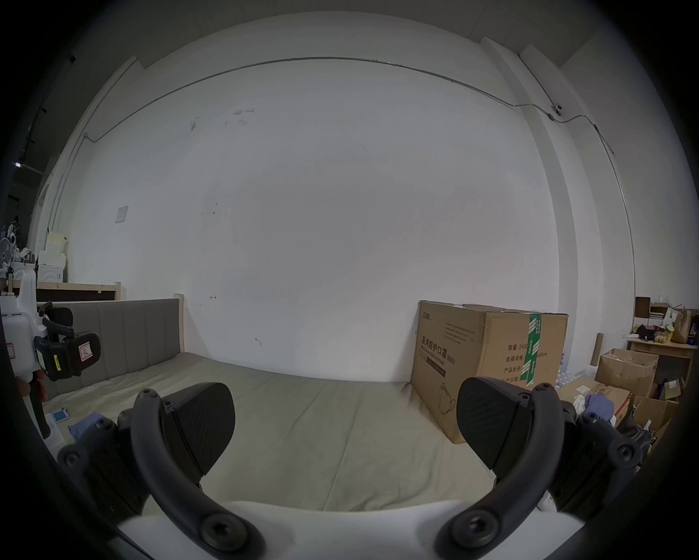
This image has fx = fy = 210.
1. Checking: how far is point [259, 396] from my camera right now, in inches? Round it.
31 in
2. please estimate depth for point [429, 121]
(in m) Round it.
1.20 m
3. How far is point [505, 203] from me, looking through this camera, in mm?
1197 mm
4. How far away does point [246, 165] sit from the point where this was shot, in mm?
1153 mm
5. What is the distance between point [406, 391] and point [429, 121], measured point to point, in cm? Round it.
186 cm
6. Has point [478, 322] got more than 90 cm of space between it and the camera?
no
